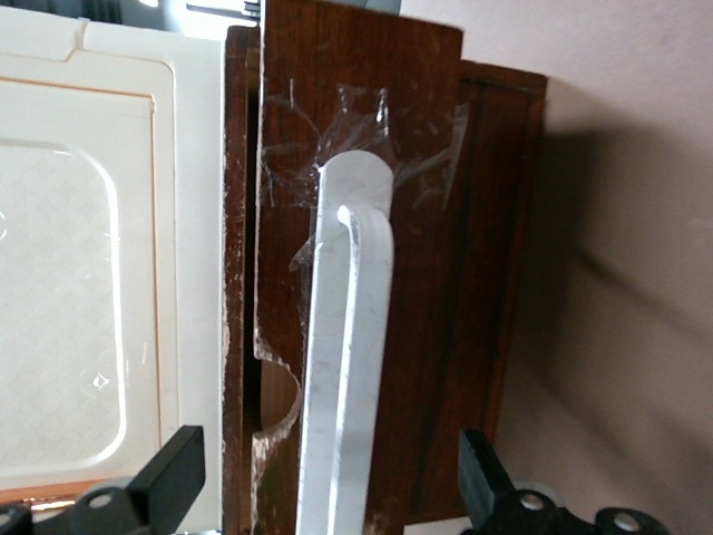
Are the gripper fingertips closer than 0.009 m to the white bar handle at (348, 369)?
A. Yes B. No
B. No
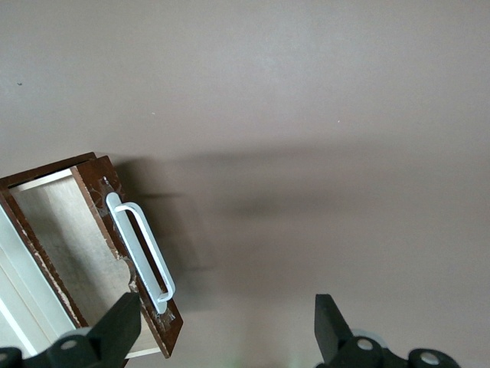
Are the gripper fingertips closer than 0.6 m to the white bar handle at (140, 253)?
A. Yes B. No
A. Yes
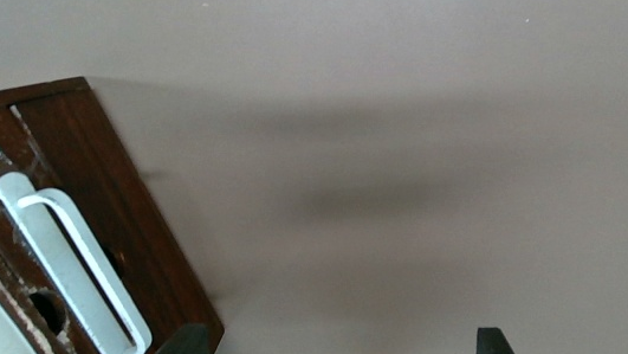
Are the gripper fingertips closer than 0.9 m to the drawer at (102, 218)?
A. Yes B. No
A. Yes
